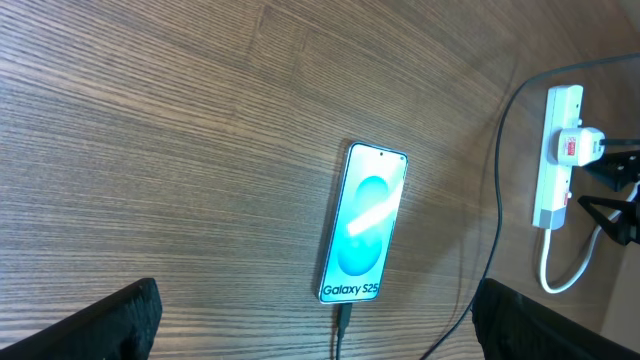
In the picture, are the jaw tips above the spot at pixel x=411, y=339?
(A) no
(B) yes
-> B
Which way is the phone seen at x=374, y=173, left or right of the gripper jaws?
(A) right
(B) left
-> A
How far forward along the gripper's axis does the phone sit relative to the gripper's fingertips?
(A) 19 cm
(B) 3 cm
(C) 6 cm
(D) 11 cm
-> A
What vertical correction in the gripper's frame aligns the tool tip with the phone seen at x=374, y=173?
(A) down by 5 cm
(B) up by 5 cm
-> A
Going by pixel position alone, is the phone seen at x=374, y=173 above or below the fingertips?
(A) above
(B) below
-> A
